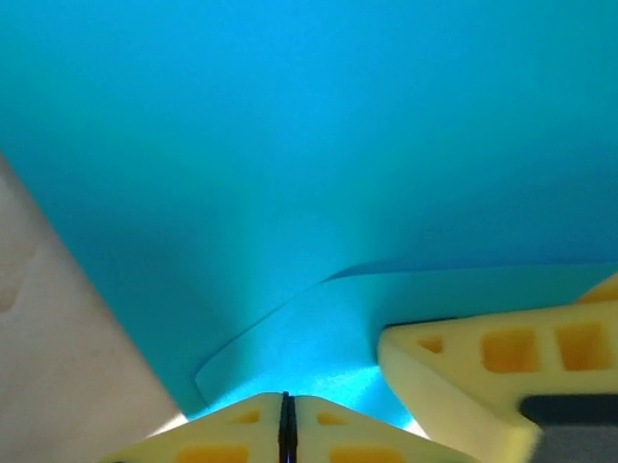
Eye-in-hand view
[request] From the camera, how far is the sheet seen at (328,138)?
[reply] 9.4 cm.
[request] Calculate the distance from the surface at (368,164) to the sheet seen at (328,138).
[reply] 1.1 cm.
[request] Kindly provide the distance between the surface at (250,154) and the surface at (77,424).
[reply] 5.7 cm.
